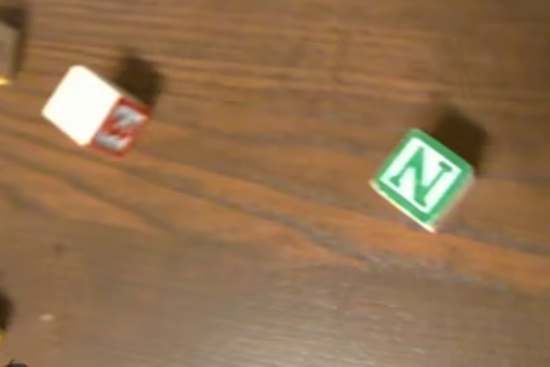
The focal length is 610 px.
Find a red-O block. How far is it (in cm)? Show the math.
Pixel: (94, 111)
Opposite edges: (75, 143), (115, 86)
Size in pixels = √((115 - 75)² + (143 - 86)²) = 70 px
True size ≈ 3.3 cm
Depth = focal length · true size / size in pixels = 610 · 3.3 / 70 = 28.8 cm
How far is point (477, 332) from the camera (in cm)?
25.5
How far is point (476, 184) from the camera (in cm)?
26.4
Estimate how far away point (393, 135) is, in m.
0.276
